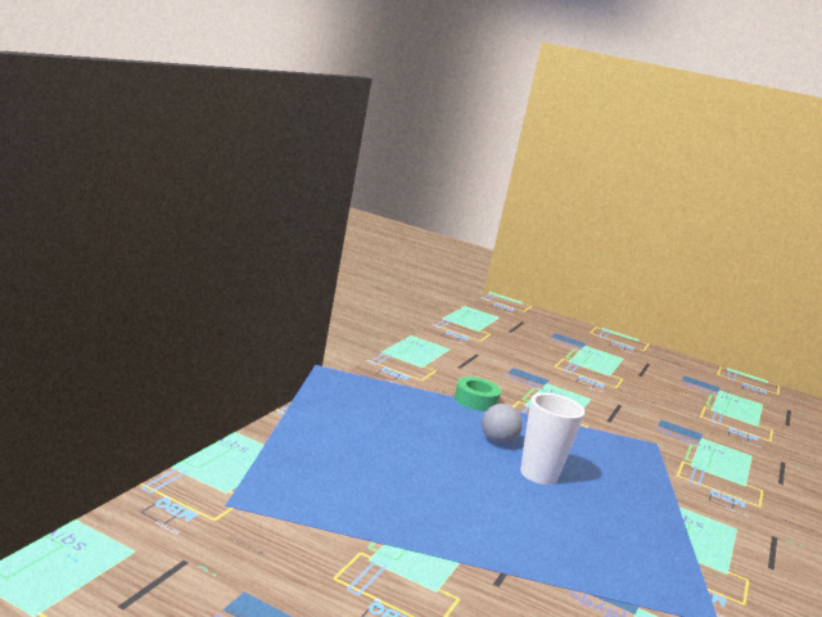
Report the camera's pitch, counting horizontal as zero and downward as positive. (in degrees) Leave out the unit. 18
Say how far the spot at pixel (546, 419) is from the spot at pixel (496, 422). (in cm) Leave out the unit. 8.1
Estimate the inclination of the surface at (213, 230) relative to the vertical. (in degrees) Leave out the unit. 0
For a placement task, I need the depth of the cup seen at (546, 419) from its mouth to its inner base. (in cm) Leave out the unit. 7.4
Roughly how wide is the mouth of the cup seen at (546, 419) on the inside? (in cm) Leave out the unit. 4.6
